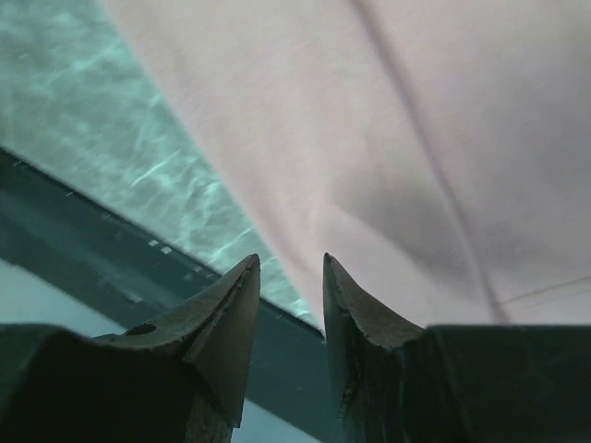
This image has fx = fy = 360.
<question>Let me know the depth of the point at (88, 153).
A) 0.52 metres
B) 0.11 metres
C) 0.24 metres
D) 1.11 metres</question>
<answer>C) 0.24 metres</answer>
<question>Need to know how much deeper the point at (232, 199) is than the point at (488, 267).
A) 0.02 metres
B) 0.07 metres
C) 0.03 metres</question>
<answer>C) 0.03 metres</answer>
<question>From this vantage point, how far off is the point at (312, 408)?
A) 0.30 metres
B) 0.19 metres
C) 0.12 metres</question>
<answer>A) 0.30 metres</answer>
